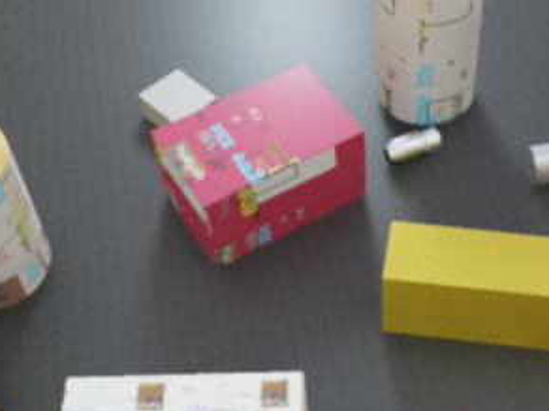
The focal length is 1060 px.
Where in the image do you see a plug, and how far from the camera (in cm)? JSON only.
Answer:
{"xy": [412, 147], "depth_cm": 72.4}

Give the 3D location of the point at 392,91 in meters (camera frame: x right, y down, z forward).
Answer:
(0.083, -0.081, 0.742)

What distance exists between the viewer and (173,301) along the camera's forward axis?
0.680m

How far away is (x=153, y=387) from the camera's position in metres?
0.556

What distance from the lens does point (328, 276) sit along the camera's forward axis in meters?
0.682

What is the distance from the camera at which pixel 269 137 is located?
677 millimetres

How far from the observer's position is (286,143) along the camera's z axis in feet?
2.206

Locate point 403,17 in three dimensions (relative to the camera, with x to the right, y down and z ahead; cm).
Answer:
(8.3, -12.1, 68.3)

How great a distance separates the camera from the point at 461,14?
678mm

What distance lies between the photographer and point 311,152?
26.21 inches

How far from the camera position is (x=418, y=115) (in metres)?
0.745
